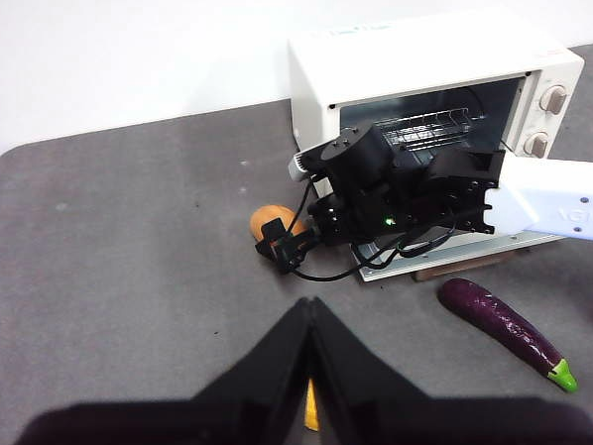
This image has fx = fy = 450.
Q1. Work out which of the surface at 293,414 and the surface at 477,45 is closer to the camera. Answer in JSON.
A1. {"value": "surface at 293,414"}

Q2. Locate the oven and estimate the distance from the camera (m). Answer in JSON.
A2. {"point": [430, 73], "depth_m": 0.561}

